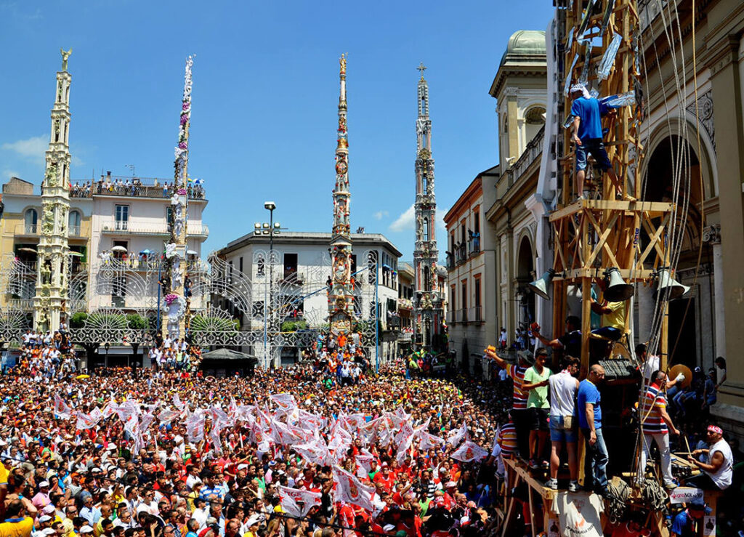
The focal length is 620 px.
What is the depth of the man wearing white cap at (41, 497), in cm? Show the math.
Endpoints: (48, 482), (36, 508)
Real size ≈ 36.9 cm
Size in pixels = sqrt((48 - 36)^2 + (508 - 482)^2) = 29 px
Depth = focal length * real size / size in pixels = 620 * 36.9 / 29 = 788.9 cm
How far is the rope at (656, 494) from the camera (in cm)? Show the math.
Endpoints: (652, 478), (652, 510)
Real size ≈ 32.0 cm
Size in pixels = 510 - 478 = 32 px
Depth = focal length * real size / size in pixels = 620 * 32.0 / 32 = 620.0 cm
